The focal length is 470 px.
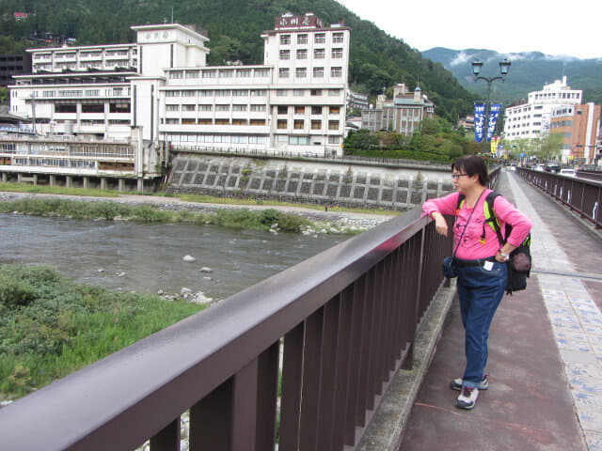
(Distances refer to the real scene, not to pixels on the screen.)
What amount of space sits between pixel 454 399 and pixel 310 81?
58.7 meters

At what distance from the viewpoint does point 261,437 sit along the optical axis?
1.37m

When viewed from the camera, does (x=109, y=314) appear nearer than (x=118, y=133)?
Yes

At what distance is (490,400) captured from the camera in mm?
3396

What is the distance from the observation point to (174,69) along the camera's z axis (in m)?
64.9

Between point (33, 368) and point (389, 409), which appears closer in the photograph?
point (389, 409)

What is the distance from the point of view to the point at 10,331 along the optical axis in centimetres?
988

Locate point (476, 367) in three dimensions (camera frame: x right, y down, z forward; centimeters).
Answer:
(122, 99, 327)

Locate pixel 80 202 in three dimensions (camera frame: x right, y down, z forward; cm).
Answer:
(-1848, -193, 3925)

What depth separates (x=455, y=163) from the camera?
3.41 m

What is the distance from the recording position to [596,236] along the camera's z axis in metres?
10.6

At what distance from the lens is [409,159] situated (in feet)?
187

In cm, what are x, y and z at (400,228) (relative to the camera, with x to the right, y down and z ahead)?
(58, 2, 273)

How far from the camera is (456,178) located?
3299 millimetres

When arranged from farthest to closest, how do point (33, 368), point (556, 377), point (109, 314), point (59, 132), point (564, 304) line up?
point (59, 132) > point (109, 314) > point (33, 368) > point (564, 304) > point (556, 377)

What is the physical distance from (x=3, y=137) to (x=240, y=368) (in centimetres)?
6886

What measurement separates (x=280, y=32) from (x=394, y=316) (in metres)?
62.7

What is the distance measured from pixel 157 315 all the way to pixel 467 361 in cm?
980

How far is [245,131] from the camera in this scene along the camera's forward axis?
60.6 m

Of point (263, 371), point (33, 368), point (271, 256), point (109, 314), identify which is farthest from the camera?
point (271, 256)

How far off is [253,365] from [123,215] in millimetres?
39226

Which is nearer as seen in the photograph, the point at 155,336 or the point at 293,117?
the point at 155,336

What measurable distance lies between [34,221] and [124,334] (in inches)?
1150
